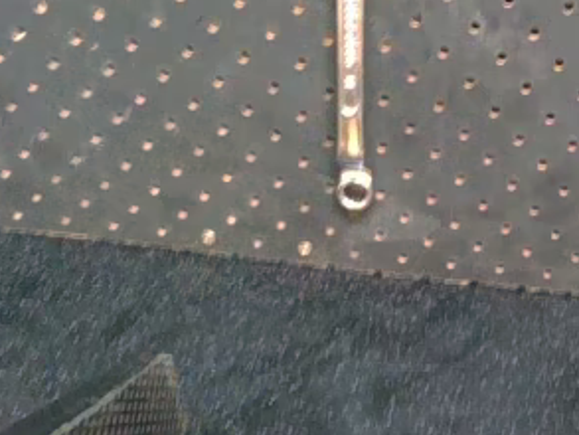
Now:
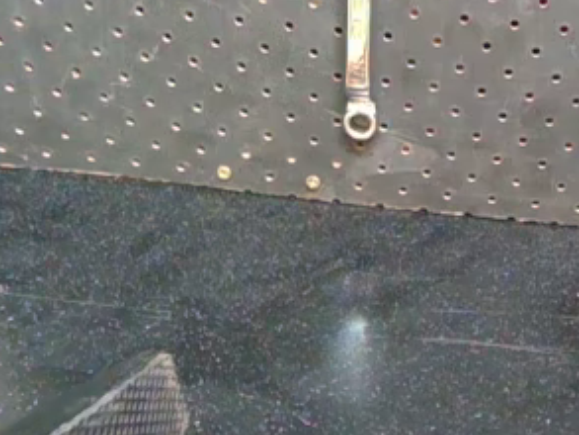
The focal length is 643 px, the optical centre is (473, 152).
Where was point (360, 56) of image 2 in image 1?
[353, 123]
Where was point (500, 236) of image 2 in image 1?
[509, 310]
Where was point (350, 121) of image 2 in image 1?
[344, 190]
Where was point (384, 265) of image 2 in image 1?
[380, 351]
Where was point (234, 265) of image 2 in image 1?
[216, 353]
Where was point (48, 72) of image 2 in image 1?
[13, 132]
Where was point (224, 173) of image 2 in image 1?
[208, 237]
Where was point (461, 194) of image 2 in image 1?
[466, 263]
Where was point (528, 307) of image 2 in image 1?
[538, 404]
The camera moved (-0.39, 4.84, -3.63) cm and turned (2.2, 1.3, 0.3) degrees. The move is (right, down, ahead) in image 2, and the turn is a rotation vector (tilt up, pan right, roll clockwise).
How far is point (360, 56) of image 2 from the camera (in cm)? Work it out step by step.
Same point in image 1: (353, 123)
Lens distortion: small
Corrected for the turn = (353, 123) rotated by (-2.2, -1.3, -0.3) degrees = (338, 148)
Shift in y = 148 − 56 = 92 px
Pixels from centre = 148 − 152 = -4 px
Depth = (focal length × move down − pixels from centre × move ahead) ÷ shift = (643 × 4.84 − (-4) × (-3.63)) ÷ 92 = (3112.12 − 14.52) ÷ 92 = 3097.6 ÷ 92 = 33.7 cm
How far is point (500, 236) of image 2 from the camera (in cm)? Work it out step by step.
Same point in image 1: (509, 310)
Lens distortion: small
Corrected for the turn = (509, 310) rotated by (-2.2, -1.3, -0.3) degrees = (496, 336)
Shift in y = 336 − 236 = 100 px
Pixels from centre = 336 − 152 = 184 px
Depth = (focal length × move down − pixels from centre × move ahead) ÷ shift = (643 × 4.84 − 184 × (-3.63)) ÷ 100 = (3112.12 − (-667.92)) ÷ 100 = 3780.04 ÷ 100 = 37.8 cm
